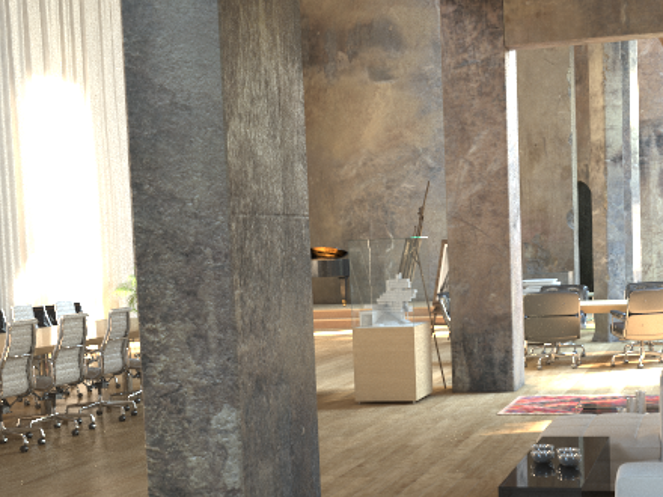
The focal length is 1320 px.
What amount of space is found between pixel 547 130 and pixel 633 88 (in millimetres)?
4155

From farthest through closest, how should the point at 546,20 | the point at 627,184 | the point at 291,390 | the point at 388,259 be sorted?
the point at 388,259, the point at 627,184, the point at 546,20, the point at 291,390

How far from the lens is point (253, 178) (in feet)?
19.2

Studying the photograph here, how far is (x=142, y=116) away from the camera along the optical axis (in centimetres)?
564

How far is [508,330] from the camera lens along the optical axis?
42.4 feet

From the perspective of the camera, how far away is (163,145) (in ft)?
18.4

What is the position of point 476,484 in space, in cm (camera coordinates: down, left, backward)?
(144, -89, -801)

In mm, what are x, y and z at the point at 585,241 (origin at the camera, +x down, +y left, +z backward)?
(-109, -5075, -26789)

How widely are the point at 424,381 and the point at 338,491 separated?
473 centimetres

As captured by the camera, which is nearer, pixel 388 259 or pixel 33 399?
pixel 33 399

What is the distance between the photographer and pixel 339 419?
11381mm

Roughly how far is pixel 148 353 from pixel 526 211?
48.2 feet

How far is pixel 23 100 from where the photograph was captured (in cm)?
2092

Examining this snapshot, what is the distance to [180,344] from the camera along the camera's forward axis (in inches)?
221

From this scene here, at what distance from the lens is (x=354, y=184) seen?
89.5 ft

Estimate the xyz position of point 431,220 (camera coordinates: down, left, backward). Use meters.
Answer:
(-0.54, -2.02, -27.03)

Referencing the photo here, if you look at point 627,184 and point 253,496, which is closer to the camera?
point 253,496

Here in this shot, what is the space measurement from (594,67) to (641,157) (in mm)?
7345

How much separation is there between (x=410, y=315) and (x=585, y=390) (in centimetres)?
3249

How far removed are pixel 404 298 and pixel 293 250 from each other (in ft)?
56.9

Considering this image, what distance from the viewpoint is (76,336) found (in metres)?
11.2

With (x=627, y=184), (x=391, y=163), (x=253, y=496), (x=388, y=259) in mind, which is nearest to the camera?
(x=253, y=496)

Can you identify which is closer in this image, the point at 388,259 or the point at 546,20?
the point at 546,20
